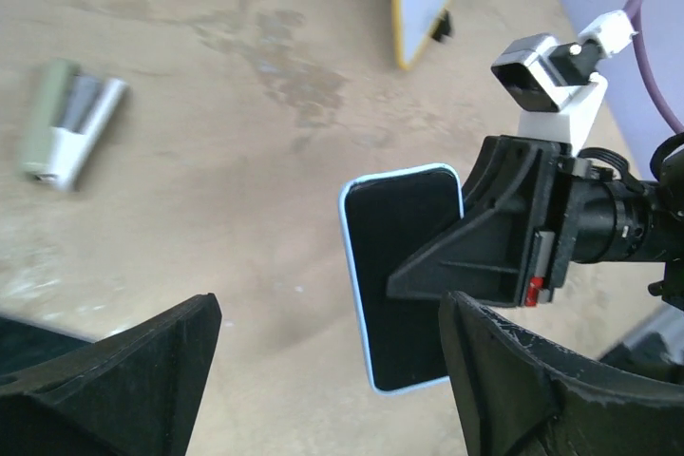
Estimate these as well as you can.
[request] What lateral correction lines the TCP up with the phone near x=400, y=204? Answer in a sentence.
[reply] The side offset from the fingertips to the phone near x=400, y=204 works out to 3.7 centimetres right.
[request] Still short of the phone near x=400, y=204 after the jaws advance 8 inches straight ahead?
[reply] no
